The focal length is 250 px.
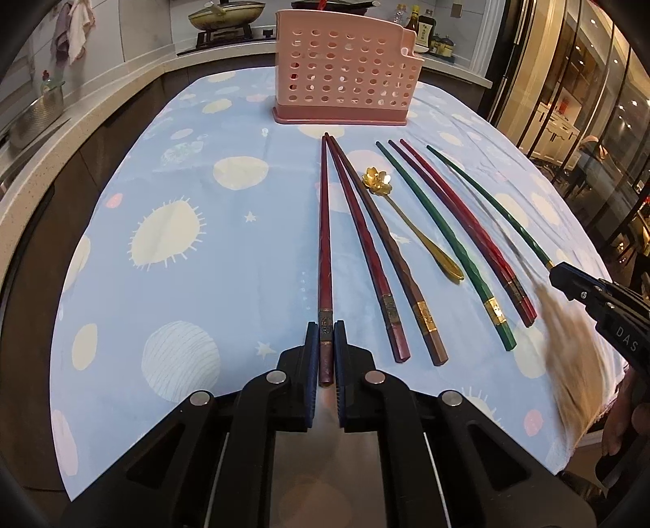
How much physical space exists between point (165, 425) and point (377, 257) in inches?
5.73

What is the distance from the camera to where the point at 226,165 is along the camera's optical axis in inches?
8.17

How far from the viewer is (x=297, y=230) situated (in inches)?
6.73

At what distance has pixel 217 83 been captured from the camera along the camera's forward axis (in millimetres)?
373

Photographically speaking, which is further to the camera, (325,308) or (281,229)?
(281,229)

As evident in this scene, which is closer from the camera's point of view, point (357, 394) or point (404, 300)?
point (357, 394)

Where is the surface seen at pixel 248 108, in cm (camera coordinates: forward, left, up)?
(29.2, 10.9, 21.9)

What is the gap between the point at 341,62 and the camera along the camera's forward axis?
21.4 centimetres

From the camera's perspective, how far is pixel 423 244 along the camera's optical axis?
0.578ft

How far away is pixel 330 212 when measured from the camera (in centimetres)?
18.4

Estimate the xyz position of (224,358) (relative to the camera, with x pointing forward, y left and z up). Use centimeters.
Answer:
(11.8, 5.4, -5.0)

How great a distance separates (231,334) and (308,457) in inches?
3.02

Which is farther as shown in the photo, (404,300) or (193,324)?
(404,300)

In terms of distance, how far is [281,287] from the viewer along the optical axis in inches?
5.73

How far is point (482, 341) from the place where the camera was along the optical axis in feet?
0.441

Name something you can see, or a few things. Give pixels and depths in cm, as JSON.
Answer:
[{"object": "blue patterned tablecloth", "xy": [203, 182], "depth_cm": 19.2}, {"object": "gold flower-headed spoon", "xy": [406, 219], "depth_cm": 18.9}, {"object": "pink perforated utensil holder", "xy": [345, 73], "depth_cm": 22.6}, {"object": "dark red chopstick", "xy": [367, 245], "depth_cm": 16.5}]

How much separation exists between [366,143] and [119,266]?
0.872 feet

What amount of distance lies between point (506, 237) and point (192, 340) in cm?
26.9
